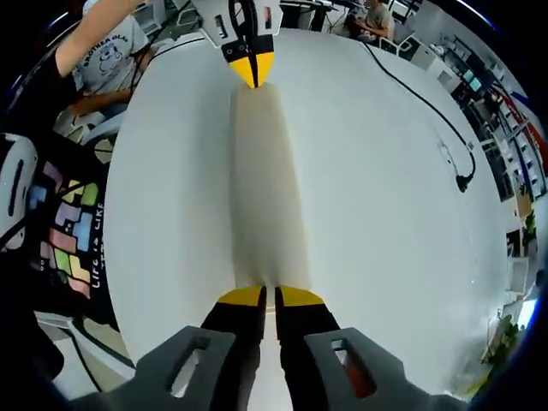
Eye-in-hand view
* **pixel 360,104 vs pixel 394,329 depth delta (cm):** 9
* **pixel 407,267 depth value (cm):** 16
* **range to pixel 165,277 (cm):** 14
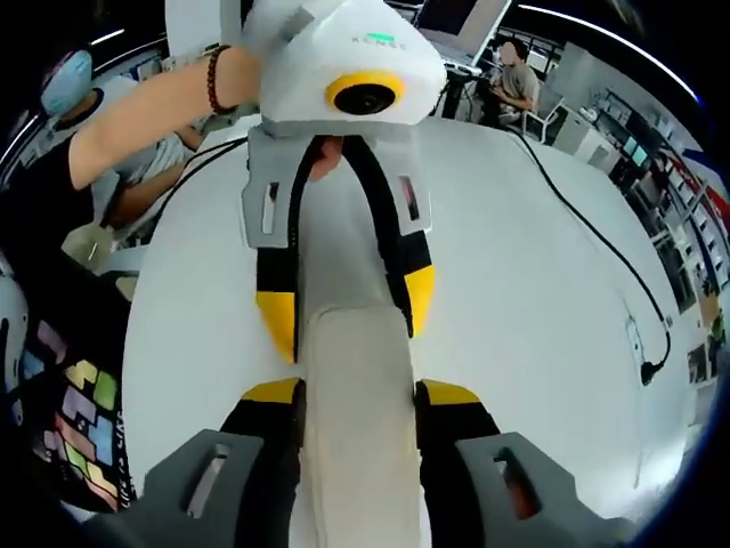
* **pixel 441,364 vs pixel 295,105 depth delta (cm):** 8
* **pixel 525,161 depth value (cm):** 33
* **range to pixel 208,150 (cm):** 27
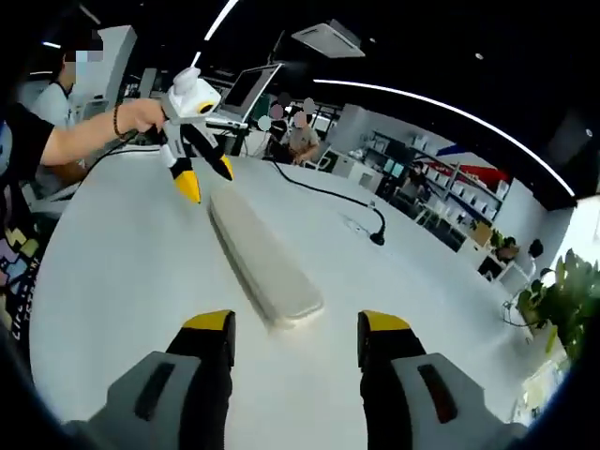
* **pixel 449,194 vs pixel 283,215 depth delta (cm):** 313
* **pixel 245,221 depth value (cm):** 27
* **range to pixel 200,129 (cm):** 28
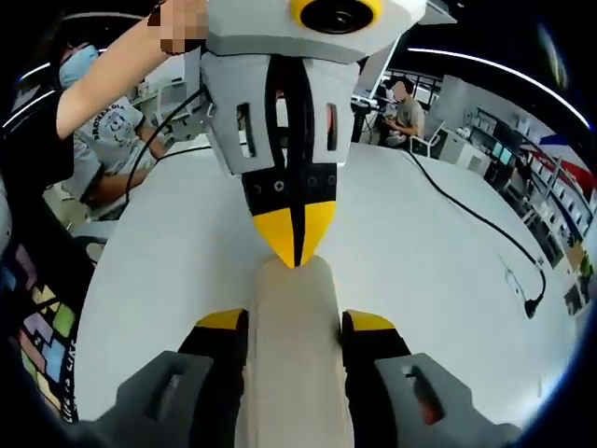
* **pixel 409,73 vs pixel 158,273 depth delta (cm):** 359
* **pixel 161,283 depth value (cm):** 14
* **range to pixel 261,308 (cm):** 11
